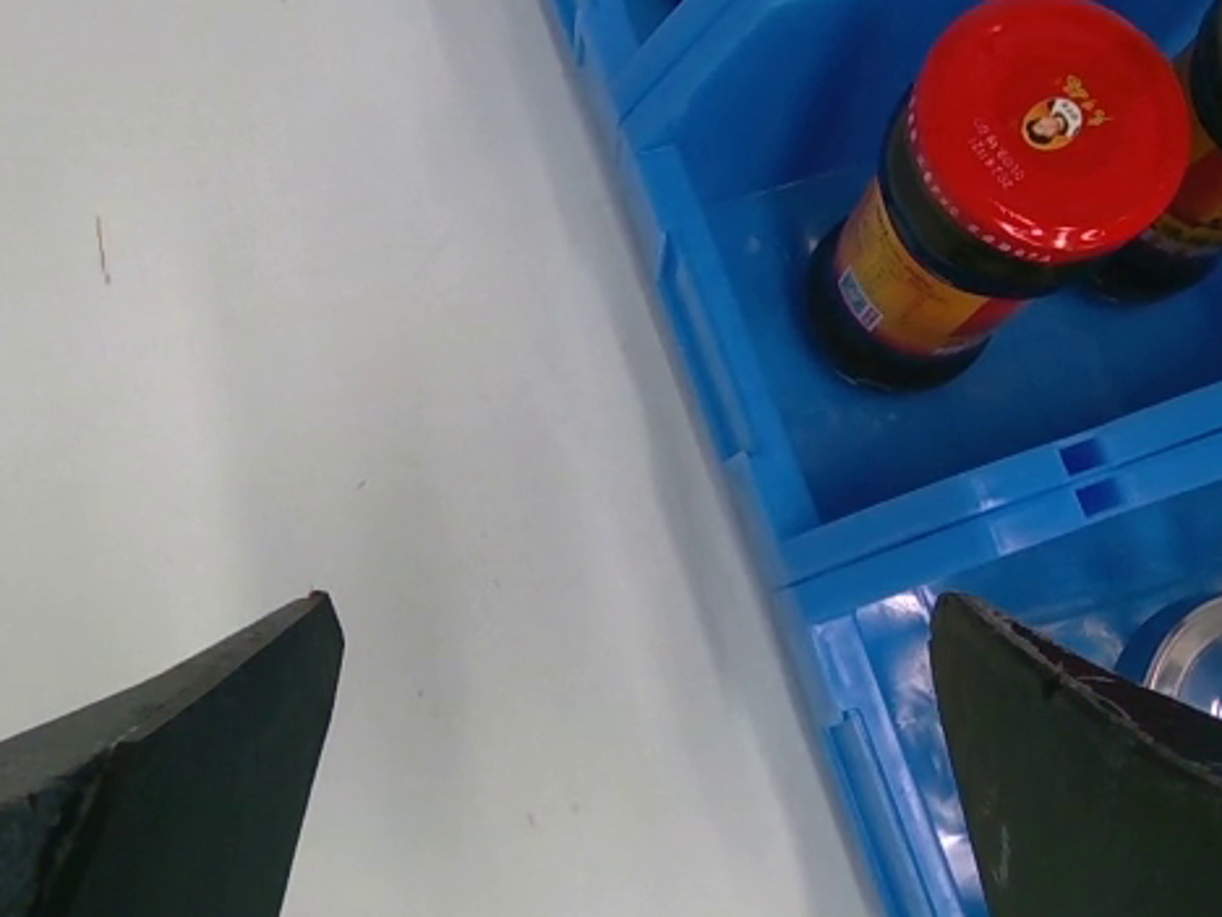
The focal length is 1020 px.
Give your best guess for how wide the red lid at [1048, 126] is. A rough figure will do. Tell me briefly.

Just about 0.07 metres.

Estimate the distance from the camera to the red lid at [1048, 126]. A rough figure will do. Tell me briefly.

Maybe 0.24 metres.

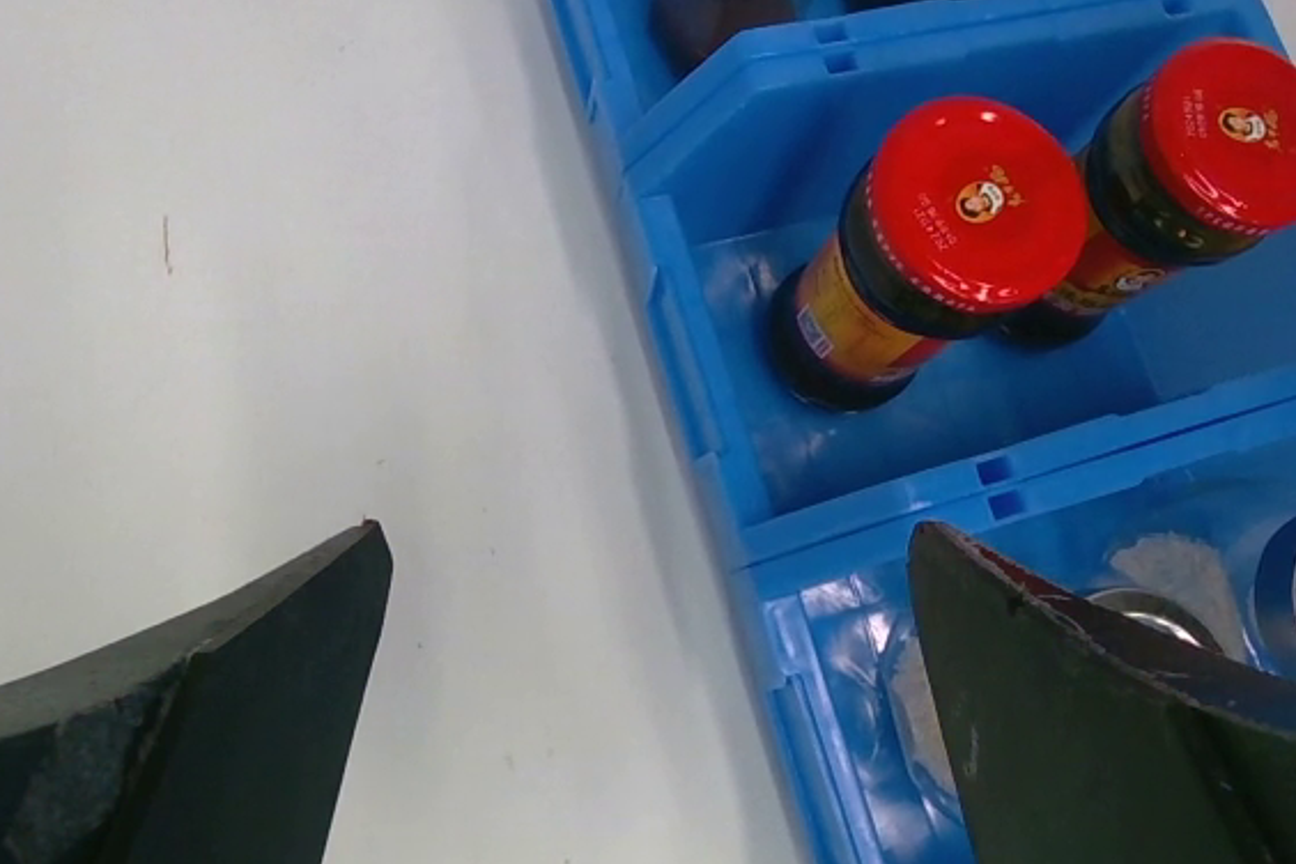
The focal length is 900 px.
Estimate the distance from the camera to the red lid at [977, 203]. A rough figure will do. Tell me briefly.

Maybe 0.26 metres.

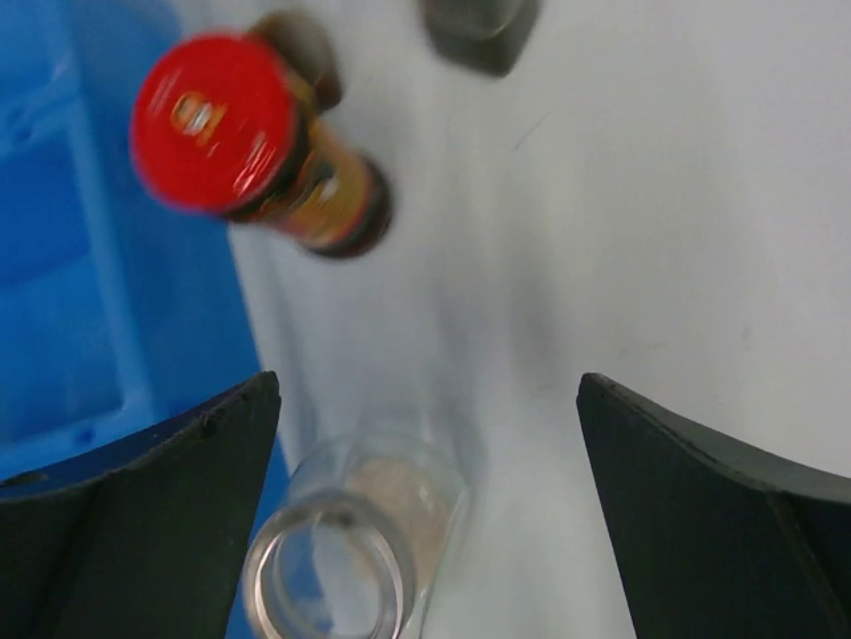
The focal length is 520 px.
Estimate the distance from the camera to the silver lid at [275, 618]. A rough figure will do. Tell me briefly.

Maybe 0.21 metres.

